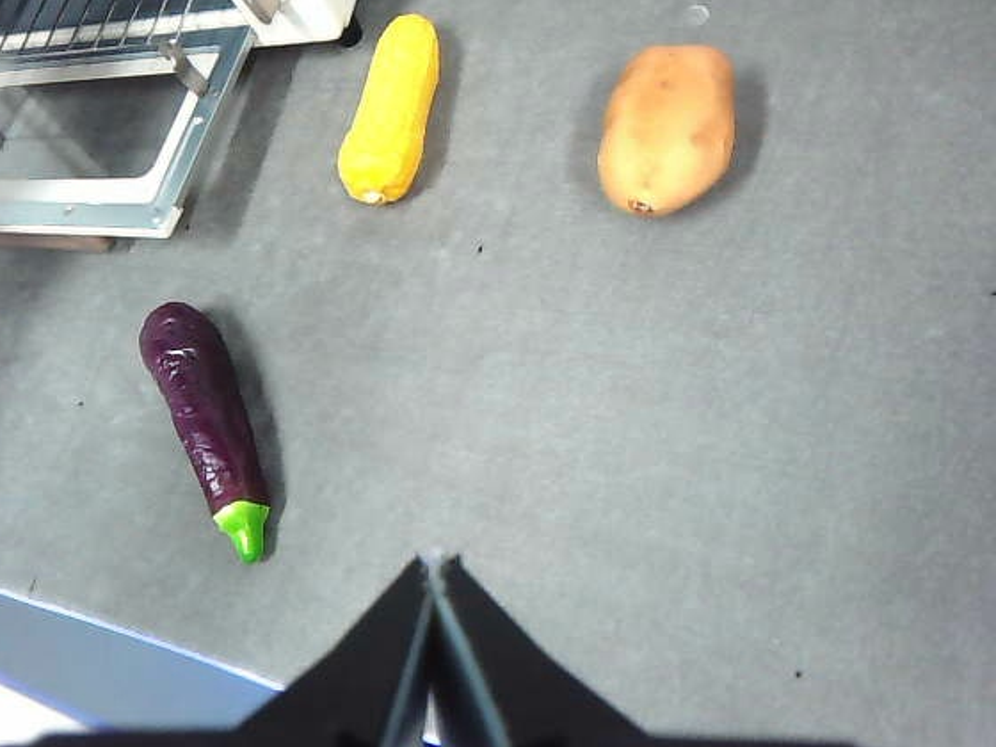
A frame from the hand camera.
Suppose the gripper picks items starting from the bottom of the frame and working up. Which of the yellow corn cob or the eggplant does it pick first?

the eggplant

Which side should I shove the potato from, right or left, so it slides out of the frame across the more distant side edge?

right

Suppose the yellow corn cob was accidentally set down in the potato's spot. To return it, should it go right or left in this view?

left

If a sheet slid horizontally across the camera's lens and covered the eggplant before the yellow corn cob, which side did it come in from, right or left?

left

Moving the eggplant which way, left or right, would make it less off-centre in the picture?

right

